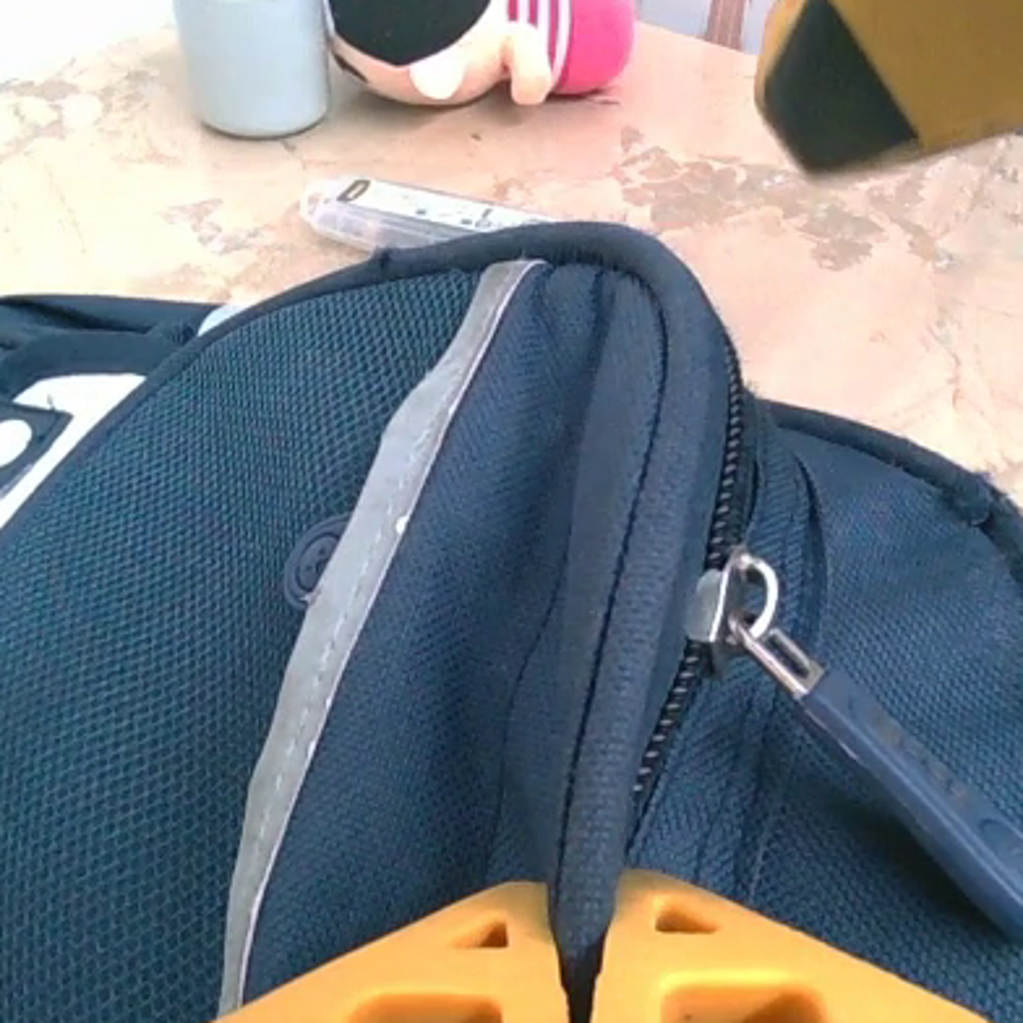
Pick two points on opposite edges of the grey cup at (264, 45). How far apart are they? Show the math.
Actual size: about 7.1 cm
Edge pixels: (185, 55), (325, 39)
Size in pixels = sqrt((325 - 185)^2 + (55 - 39)^2) = 141 px
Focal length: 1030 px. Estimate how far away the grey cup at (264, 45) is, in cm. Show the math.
Distance from the camera = focal length * actual size / size in pixels = 1030 * 7.1 / 141 = 51.9 cm
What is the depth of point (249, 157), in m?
0.533
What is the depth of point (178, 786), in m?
0.145
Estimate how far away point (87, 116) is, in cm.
55.6
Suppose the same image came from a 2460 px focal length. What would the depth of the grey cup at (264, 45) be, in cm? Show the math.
Distance from the camera = focal length * actual size / size in pixels = 2460 * 7.1 / 141 = 123.9 cm
